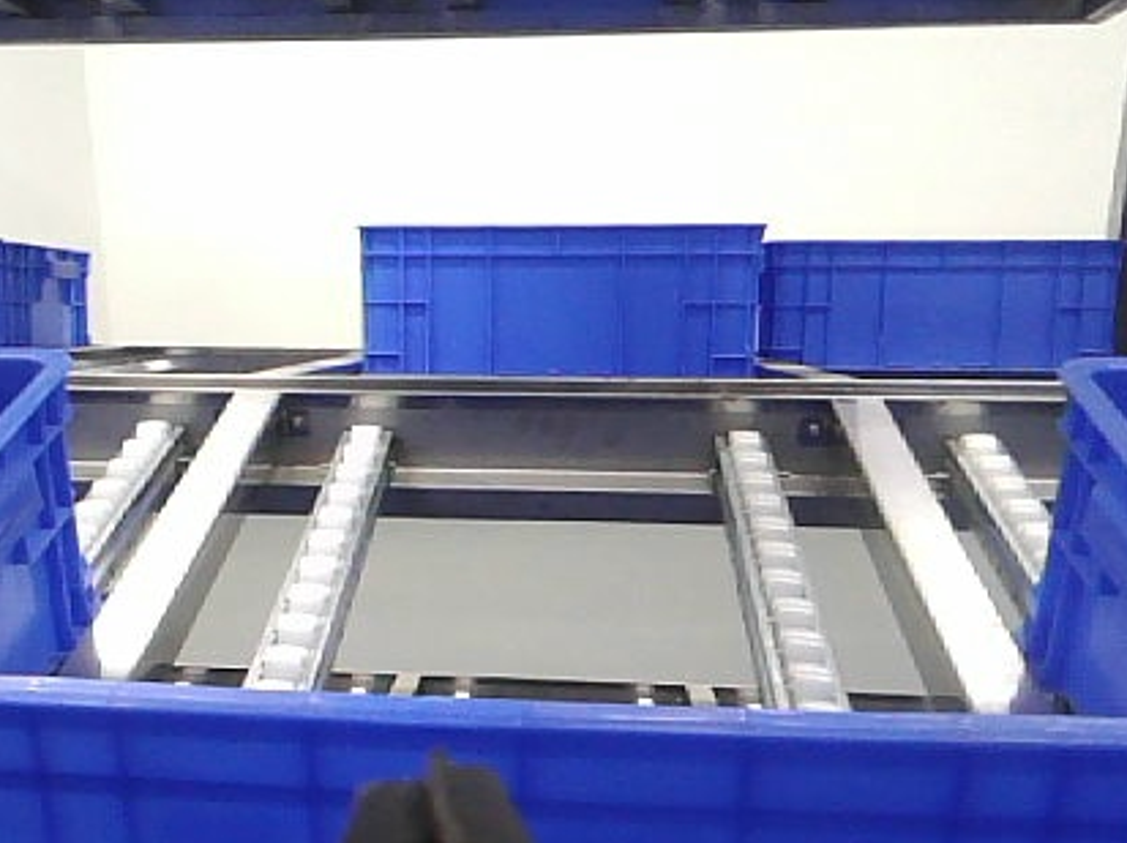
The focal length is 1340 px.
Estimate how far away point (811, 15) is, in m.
1.944
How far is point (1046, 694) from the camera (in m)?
0.693
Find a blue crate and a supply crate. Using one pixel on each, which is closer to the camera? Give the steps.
Blue crate: pixel (495, 301), depth ≈ 146.1 cm
Supply crate: pixel (852, 306), depth ≈ 174.7 cm
Depths: 146.1 < 174.7
Closer to the camera: blue crate
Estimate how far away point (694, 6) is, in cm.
194.8
